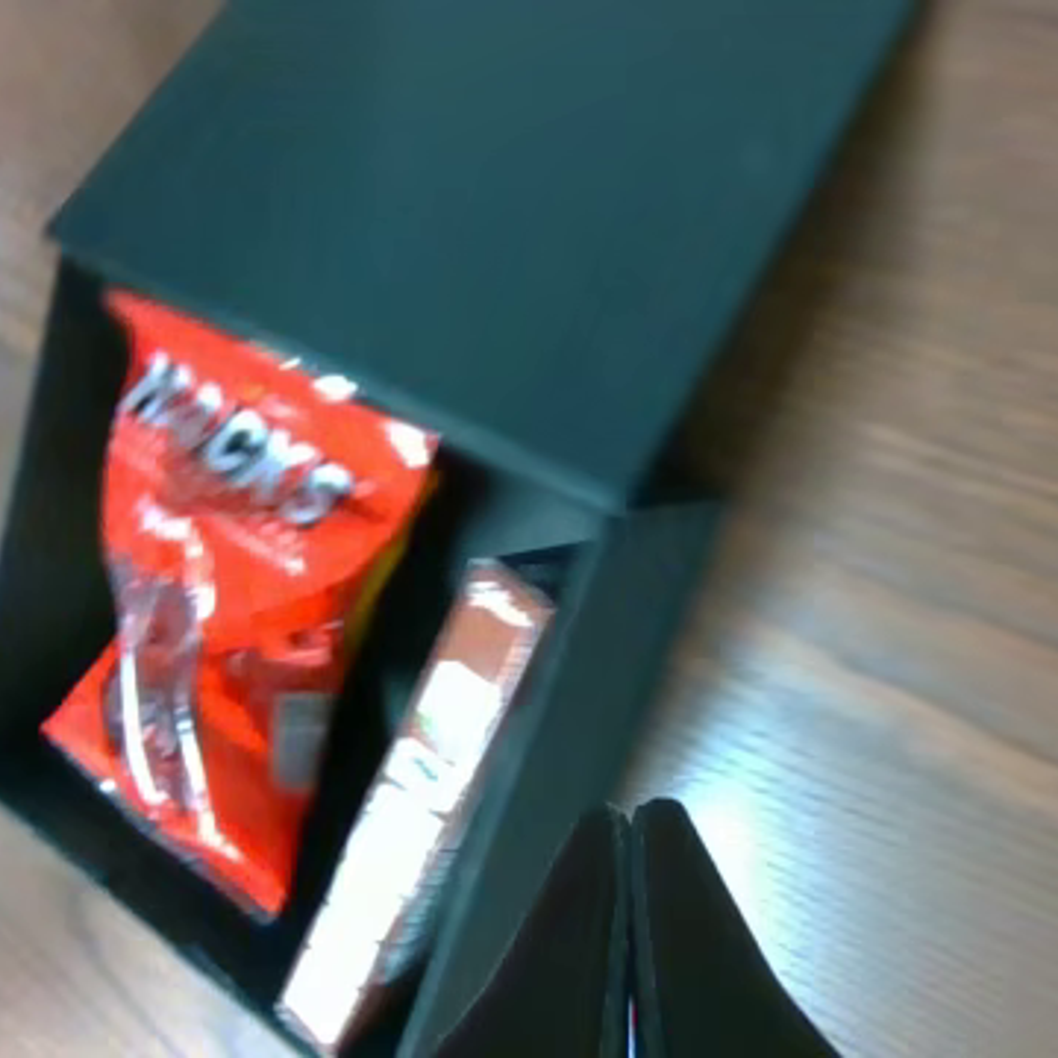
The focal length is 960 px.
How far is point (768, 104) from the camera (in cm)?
23.5
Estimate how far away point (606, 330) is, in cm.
22.3
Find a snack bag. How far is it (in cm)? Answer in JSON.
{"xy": [263, 474], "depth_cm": 26.5}
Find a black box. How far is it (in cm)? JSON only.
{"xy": [465, 195], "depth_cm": 24.6}
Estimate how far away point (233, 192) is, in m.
0.265
